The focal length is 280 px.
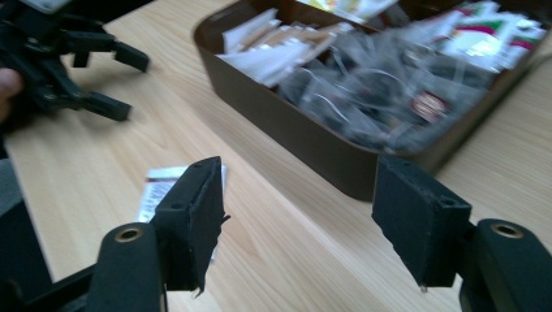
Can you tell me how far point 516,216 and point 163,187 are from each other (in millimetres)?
270

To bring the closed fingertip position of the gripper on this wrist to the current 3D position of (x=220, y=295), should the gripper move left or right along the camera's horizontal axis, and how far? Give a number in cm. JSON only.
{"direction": "left", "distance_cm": 4.6}

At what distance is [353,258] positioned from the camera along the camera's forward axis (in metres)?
0.19

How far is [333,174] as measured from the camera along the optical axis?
0.700 ft

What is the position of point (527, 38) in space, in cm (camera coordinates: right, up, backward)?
(20.7, 9.7, -23.1)

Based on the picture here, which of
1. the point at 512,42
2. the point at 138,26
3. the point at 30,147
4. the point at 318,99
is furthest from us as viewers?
the point at 138,26

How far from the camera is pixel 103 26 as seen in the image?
0.33 meters

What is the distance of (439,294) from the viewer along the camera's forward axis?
172 mm

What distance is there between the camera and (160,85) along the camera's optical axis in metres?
0.34

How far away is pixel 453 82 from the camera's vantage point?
202 mm

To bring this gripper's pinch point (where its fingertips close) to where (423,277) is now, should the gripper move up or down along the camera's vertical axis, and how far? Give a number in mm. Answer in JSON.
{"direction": "down", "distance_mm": 26}

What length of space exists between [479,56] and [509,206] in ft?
0.38

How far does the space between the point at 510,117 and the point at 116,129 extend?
1.242ft

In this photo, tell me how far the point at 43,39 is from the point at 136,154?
136mm

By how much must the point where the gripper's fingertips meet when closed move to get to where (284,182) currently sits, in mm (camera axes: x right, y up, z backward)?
(-1, -16, -122)

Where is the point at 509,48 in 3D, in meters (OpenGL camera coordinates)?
(0.187, 0.086, -0.225)

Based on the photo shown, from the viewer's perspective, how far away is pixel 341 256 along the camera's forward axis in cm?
19.3

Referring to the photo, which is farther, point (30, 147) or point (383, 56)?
point (30, 147)

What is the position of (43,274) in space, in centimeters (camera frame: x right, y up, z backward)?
(-22.5, -11.6, -27.2)

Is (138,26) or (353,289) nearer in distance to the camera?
(353,289)

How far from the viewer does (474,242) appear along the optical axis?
0.218ft

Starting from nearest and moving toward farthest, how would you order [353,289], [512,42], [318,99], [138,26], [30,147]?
1. [353,289]
2. [318,99]
3. [512,42]
4. [30,147]
5. [138,26]

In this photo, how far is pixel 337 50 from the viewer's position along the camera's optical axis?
24.1 cm

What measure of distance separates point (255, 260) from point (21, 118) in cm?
34.1

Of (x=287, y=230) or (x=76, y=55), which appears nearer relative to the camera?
(x=287, y=230)

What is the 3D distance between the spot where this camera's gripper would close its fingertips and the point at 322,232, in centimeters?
10.8

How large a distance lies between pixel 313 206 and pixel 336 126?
0.211 ft
